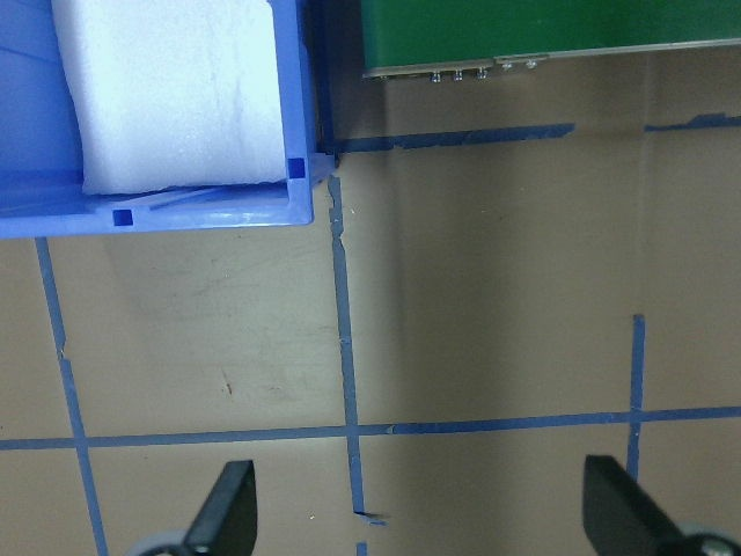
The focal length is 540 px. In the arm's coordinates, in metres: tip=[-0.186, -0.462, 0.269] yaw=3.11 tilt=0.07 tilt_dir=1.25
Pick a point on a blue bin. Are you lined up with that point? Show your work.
Blue bin: pixel (42, 199)
Where the gripper would land: (398, 289)
Offset right in the picture ≈ -0.235 m
Offset up in the picture ≈ 0.079 m
Picture right, in the arm's axes = (cos(yaw), sin(yaw)) = (cos(3.11), sin(3.11)) = (-1.000, 0.032)
Picture up, in the arm's axes = (-sin(yaw), cos(yaw)) = (-0.032, -1.000)
Move = offset right · picture right + offset up · picture up = -0.235 · (-1.000, 0.032) + 0.079 · (-0.032, -1.000) = (0.232, -0.087) m
New position = tip + move = (-0.186, -0.462) + (0.232, -0.087) = (0.046, -0.549) m
Length of the move = √(0.232² + (-0.087)²) = 0.248 m
Lined up (within 0.02 m)? 0.248 ≥ 0.02, so no
